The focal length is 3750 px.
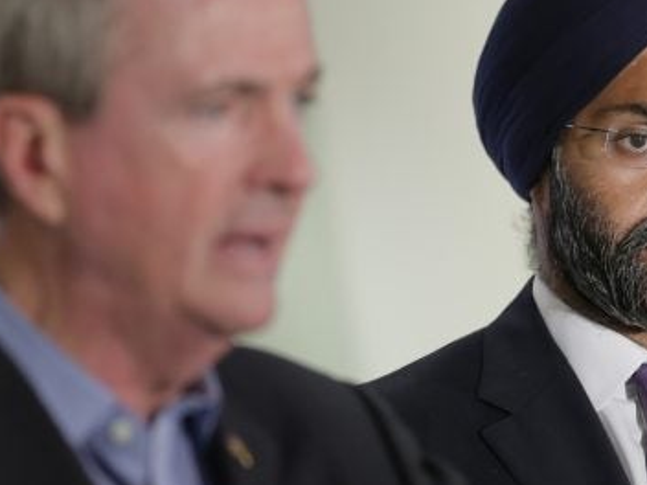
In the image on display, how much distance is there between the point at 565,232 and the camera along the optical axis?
4240 mm

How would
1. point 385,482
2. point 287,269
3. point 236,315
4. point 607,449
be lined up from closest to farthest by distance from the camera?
1. point 236,315
2. point 385,482
3. point 607,449
4. point 287,269

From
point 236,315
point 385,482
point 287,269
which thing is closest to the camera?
point 236,315

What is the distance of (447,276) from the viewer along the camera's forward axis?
736cm

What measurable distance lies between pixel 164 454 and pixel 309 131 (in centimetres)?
503

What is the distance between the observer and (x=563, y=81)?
4226 millimetres

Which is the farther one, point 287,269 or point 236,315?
point 287,269

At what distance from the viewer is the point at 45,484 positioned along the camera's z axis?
2.24 metres

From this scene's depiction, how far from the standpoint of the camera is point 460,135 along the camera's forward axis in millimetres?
7285

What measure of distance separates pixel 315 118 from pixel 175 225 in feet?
16.8

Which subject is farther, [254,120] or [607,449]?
[607,449]

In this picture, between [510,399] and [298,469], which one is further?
[510,399]

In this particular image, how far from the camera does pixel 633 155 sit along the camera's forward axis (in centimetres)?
419

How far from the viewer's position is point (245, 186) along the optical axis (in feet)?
7.23

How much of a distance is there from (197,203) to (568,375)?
194 cm

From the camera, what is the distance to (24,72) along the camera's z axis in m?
2.22

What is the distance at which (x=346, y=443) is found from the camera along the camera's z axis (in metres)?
2.61

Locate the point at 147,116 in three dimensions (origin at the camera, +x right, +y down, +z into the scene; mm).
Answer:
(-102, -73, 2180)

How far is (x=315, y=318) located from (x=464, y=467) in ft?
10.7

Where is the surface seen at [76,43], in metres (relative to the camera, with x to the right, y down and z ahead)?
(-0.14, -0.12, 2.18)

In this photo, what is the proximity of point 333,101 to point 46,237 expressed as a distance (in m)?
5.07

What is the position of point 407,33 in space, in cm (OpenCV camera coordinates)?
(16, -41, 730)
